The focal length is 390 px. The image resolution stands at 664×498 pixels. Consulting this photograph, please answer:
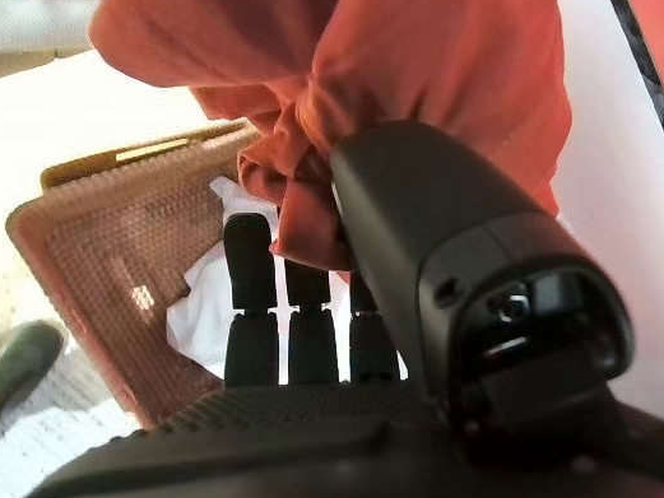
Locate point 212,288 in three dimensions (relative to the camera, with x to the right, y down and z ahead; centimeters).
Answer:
(-14.4, 4.8, 47.5)

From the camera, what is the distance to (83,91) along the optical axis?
677 mm

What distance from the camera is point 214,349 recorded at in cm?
46.6

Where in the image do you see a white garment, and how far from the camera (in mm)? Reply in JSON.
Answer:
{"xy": [203, 306], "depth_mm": 471}

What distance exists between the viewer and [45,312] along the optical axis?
642 millimetres

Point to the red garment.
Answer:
[375, 57]

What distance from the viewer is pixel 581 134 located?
151.9 centimetres

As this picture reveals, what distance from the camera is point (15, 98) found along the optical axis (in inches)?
24.59

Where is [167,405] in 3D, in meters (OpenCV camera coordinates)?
(-0.190, 0.182, 0.461)

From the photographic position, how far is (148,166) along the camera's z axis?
18.65 inches

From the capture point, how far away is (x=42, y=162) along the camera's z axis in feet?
2.121

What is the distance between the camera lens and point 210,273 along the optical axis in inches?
18.98

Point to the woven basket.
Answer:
(96,274)
